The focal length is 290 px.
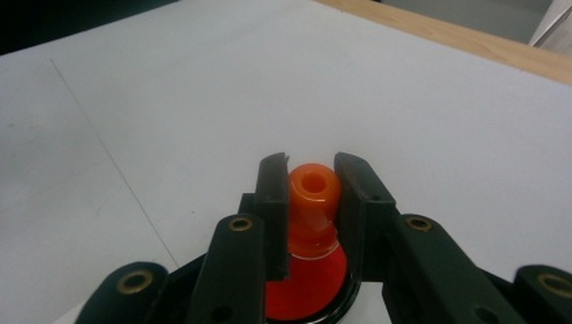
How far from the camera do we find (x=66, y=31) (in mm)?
367

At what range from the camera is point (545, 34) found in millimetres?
1311

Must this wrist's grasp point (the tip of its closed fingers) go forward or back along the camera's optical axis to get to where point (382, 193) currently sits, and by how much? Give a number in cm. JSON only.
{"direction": "back", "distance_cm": 3.5}

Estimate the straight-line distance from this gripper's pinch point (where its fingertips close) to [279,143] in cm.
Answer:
9.5

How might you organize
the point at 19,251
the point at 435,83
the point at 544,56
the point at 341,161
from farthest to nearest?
the point at 544,56, the point at 435,83, the point at 19,251, the point at 341,161

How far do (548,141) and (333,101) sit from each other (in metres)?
0.146

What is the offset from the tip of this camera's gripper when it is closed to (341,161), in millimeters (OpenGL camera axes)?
(10, 7, 16)

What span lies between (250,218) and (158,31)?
0.344 metres

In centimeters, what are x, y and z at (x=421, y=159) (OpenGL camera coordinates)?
(8.7, 0.1, -18.8)

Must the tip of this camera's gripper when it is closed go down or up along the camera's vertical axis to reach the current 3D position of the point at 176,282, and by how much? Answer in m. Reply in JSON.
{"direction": "down", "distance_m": 0.019}

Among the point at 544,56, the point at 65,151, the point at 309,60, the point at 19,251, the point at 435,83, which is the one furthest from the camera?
the point at 544,56

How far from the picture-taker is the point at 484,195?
0.167 metres

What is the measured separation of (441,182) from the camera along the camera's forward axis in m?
0.175

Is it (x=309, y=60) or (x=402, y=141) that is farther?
(x=309, y=60)

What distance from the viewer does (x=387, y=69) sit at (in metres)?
0.261

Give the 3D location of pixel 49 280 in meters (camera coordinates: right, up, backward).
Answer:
(-0.119, -0.060, -0.147)

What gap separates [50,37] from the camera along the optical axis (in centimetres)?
35.8

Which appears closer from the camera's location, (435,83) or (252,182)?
(252,182)

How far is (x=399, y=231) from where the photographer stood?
0.068 m

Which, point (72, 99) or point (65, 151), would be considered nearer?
point (65, 151)

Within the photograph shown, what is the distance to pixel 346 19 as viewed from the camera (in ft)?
1.104

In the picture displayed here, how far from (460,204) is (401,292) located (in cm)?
12.1

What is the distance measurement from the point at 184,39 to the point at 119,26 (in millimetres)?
100

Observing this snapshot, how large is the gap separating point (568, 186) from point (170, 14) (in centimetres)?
42.2

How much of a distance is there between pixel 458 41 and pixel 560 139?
0.599ft

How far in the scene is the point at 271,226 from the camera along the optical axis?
76 millimetres

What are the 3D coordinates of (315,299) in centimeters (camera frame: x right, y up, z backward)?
(1.2, -5.7, -12.2)
